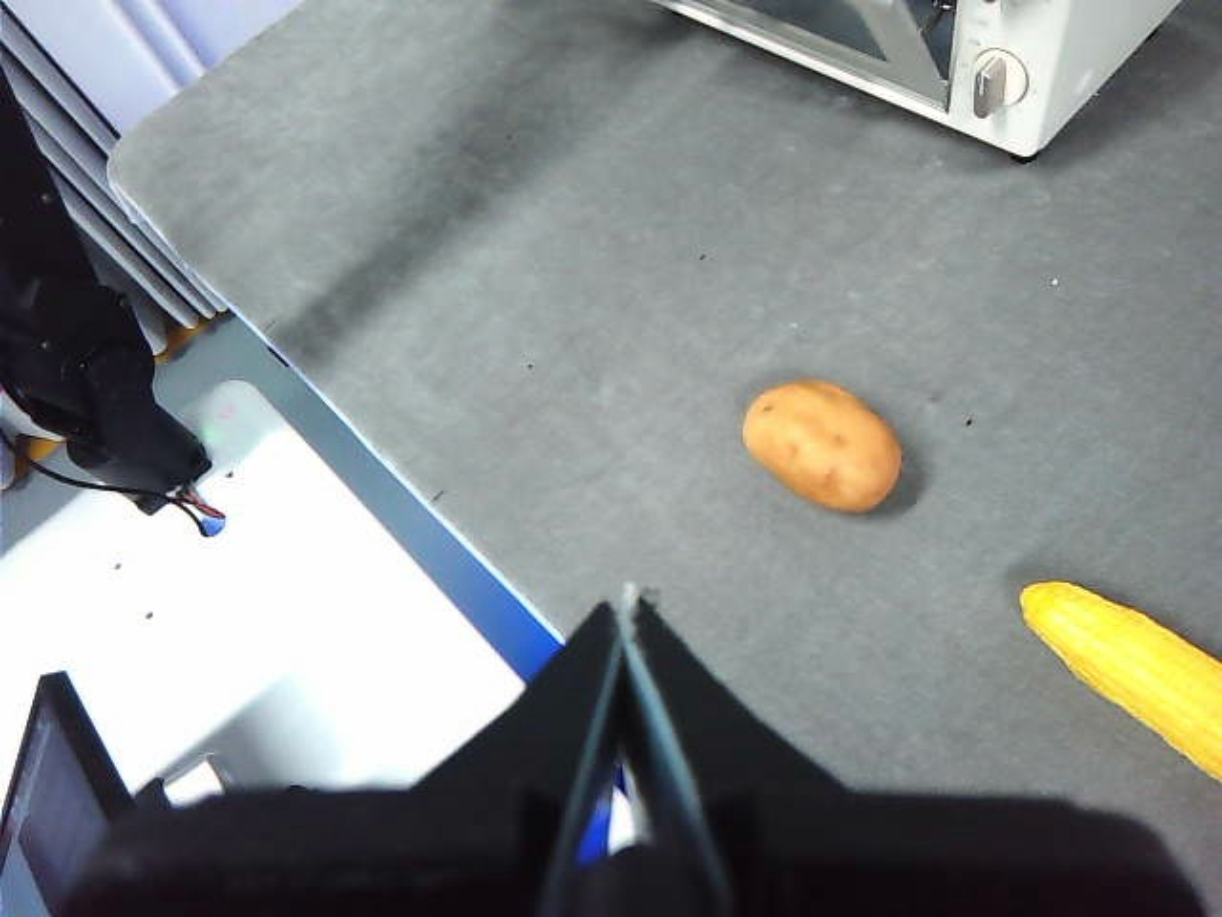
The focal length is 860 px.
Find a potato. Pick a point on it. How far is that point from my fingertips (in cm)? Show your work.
Where the fingertips would meet: pixel (625, 621), depth ≈ 13.4 cm
Potato: pixel (808, 428), depth ≈ 46.5 cm
Forward = object depth - fingertip depth = 46.5 - 13.4 = 33.1 cm
Right of the fingertips ≈ 9.9 cm
Down from the fingertips ≈ -4.0 cm
Straight-line distance = sqrt(forward^2 + right^2 + down^2) = sqrt(33.1^2 + 9.9^2 + (-4.0)^2) = 34.8 cm
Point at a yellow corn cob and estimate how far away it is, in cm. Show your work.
Location: (1148, 669)
Opposite edges: (1110, 701), (1163, 628)
Size in the image = sqrt((1163 - 1110)^2 + (701 - 628)^2) = 90 px
Actual size ≈ 4.1 cm
Distance from the camera = focal length * actual size / size in the image = 860 * 4.1 / 90 = 39.2 cm
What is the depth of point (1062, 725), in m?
0.42
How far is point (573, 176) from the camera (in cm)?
66.9
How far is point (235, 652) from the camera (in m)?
0.52
